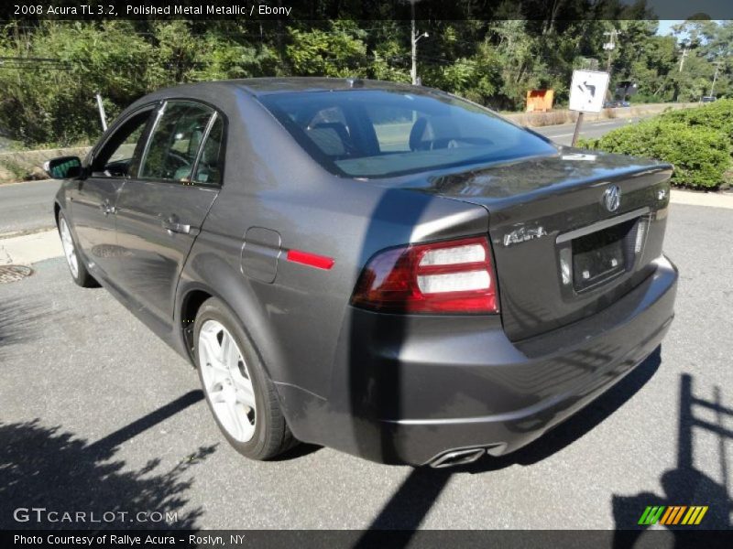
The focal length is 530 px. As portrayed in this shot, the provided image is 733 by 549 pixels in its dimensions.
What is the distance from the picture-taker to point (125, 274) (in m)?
3.33

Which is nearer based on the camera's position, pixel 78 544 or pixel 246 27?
pixel 78 544

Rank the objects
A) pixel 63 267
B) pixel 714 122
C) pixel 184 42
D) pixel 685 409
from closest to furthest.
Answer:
1. pixel 685 409
2. pixel 63 267
3. pixel 714 122
4. pixel 184 42

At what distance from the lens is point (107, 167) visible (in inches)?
156

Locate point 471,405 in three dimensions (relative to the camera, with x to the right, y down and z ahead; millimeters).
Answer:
(340, 426, 1715)

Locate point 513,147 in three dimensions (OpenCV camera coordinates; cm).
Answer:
(73, -63, 262)

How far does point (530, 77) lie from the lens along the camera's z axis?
181 feet

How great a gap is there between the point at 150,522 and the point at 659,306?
7.62ft

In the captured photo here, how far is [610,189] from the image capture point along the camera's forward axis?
204 centimetres

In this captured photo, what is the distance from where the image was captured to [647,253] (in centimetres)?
242

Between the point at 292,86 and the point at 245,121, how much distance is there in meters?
0.54

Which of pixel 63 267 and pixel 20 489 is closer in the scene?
pixel 20 489

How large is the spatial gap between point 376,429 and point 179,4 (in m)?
34.2

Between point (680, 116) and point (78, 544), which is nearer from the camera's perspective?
point (78, 544)

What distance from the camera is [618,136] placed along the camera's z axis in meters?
9.57

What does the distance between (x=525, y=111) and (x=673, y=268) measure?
5711 cm

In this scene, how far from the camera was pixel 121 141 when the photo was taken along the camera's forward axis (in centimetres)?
363

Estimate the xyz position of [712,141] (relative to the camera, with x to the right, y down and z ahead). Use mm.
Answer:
(5550, -2139, 8492)

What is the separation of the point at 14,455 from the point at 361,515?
173 centimetres

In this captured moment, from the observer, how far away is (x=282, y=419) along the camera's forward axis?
7.07 feet

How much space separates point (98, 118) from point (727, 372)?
3035cm

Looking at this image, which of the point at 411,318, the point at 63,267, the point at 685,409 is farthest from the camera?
the point at 63,267

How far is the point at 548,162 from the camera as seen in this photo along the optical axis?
2344 millimetres
